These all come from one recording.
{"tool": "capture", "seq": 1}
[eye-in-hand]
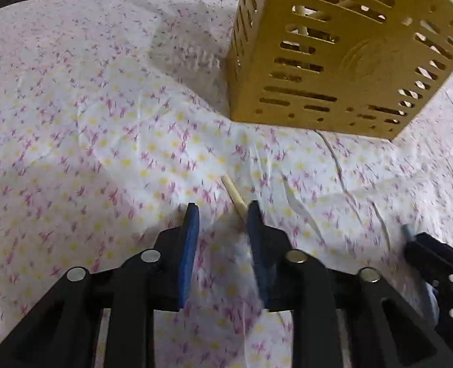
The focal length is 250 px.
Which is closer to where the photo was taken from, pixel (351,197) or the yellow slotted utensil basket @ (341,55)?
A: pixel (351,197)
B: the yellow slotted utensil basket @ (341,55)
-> B
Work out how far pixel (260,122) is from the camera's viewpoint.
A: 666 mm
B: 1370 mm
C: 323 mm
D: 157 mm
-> D
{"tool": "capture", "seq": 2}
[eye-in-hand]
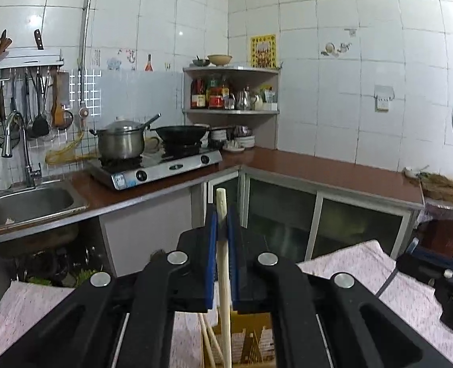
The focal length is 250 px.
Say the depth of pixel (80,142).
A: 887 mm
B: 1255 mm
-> B
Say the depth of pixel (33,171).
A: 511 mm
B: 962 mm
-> B
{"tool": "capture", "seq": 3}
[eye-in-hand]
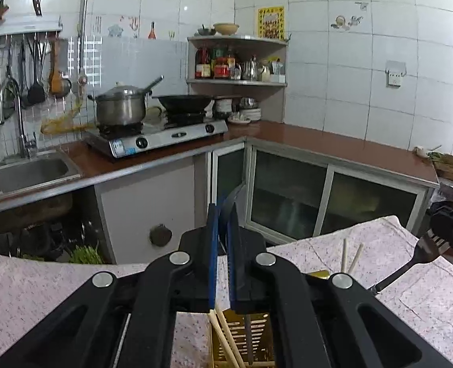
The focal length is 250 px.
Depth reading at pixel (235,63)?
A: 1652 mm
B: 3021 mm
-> A
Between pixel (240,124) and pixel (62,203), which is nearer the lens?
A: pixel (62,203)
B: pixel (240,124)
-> A
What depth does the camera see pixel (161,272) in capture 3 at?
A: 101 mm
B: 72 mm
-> B
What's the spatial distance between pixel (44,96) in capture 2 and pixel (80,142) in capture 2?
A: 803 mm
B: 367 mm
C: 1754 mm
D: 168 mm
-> B
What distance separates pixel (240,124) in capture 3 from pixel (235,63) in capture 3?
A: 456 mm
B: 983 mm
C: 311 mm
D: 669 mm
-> A
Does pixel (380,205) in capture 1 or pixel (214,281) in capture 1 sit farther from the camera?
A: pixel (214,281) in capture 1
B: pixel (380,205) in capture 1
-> B
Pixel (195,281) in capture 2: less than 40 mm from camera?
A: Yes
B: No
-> B
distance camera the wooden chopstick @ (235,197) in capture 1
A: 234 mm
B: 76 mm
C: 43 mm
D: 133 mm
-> D
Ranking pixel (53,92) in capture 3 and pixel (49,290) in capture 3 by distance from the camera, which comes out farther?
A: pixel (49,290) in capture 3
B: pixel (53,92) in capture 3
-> B
